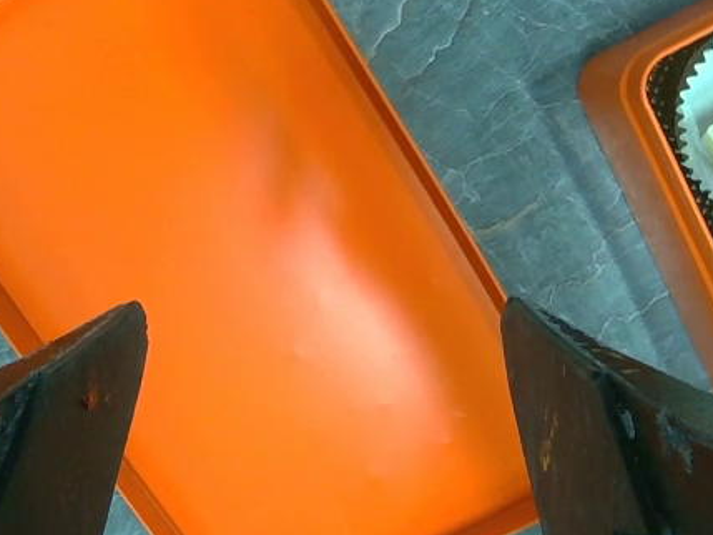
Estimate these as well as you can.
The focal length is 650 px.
The point at 550,7 is at a depth of 25.8 centimeters.
The picture puts the point at 685,510 at a depth of 7.7 centimeters.
Between the point at 32,436 and the point at 449,98, the one that lies farther from the camera is the point at 449,98.
